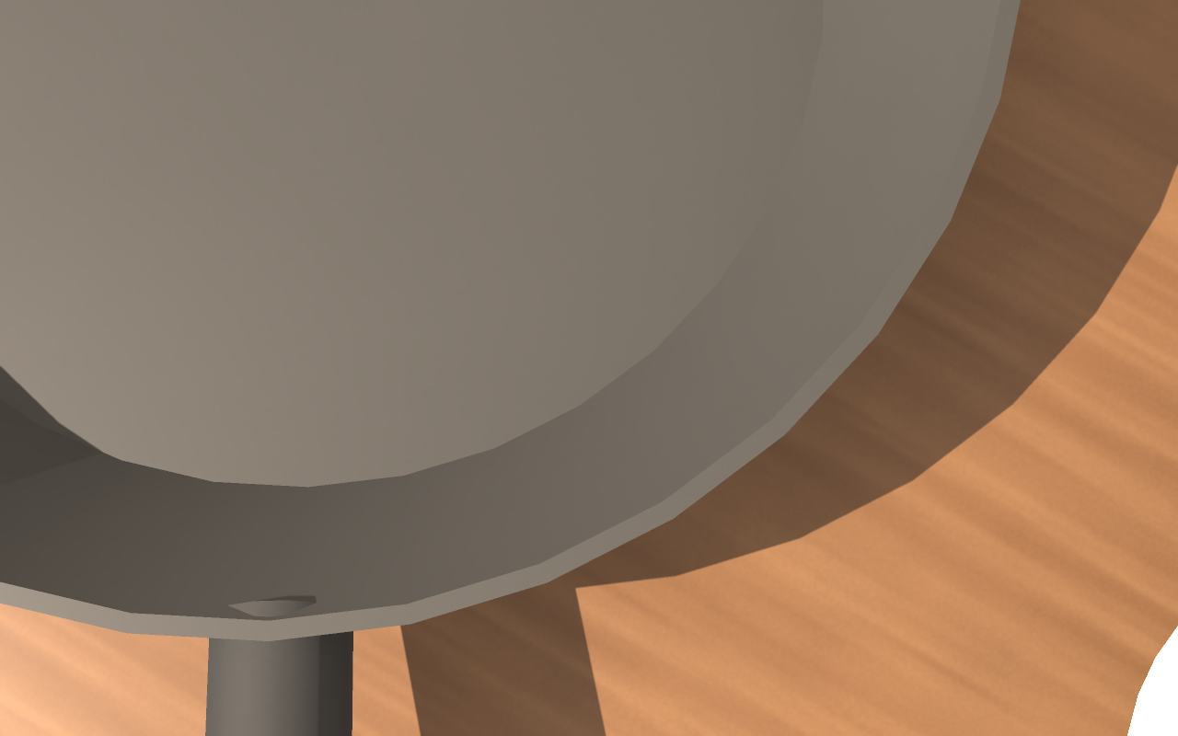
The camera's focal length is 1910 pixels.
[request] quick check: pixel <270, 75> or pixel <661, 465> closer to cam?
A: pixel <661, 465>
B: pixel <270, 75>
[reply] A
[request] Depth to pixel <791, 367>, please.
A: 11.8 centimeters
B: 46.1 centimeters
C: 29.2 centimeters
D: 18.6 centimeters
[reply] C
[request] Please tell me the depth of pixel <348, 334> as seen from the camera.
A: 8.3 centimeters
B: 16.6 centimeters
C: 32.9 centimeters
[reply] C
[request] At what distance from the camera does pixel <514, 602> appear?
A: 55.4 centimeters
B: 32.6 centimeters
[reply] B
[request] Straight-line distance, pixel <661, 465> to pixel <1019, 644>?
A: 7.7 centimeters
B: 4.6 centimeters
C: 2.7 centimeters
[reply] A
[request] What depth would a depth sensor at the camera report for pixel <488, 485>?
A: 51.8 centimeters
B: 31.3 centimeters
[reply] B
[request] How far apart, point to point, are pixel <270, 75> and pixel <348, 334>?
A: 23.2 centimeters
B: 4.9 centimeters
C: 13.8 centimeters
D: 8.2 centimeters
[reply] B
